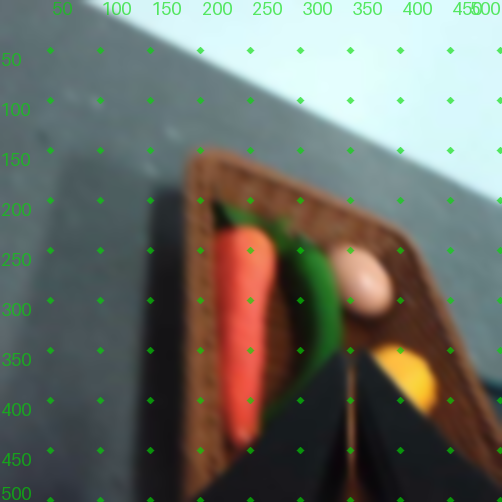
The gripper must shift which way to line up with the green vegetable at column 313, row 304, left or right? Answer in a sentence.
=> From the hand's current position, the green vegetable at column 313, row 304 is to the left.
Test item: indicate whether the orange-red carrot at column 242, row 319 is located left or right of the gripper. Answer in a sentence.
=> Relative to the end effector, the orange-red carrot at column 242, row 319 falls on the left.
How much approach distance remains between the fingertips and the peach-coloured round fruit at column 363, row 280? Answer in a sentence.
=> The along-axis distance from the fingertips to the peach-coloured round fruit at column 363, row 280 works out to 31.4 centimeters.
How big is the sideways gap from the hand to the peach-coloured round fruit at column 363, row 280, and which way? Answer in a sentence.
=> Measured sideways from the fingers, the position of the peach-coloured round fruit at column 363, row 280 is 0.7 centimeters to the right.
